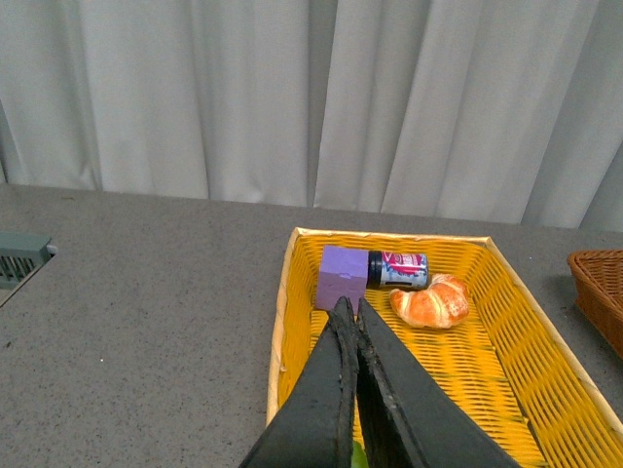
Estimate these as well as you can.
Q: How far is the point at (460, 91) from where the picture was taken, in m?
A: 0.596 meters
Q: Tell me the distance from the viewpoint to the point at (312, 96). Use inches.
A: 24.6 inches
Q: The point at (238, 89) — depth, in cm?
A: 62.3 centimeters
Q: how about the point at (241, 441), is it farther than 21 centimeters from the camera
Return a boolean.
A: true
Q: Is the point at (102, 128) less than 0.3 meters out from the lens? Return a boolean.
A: false
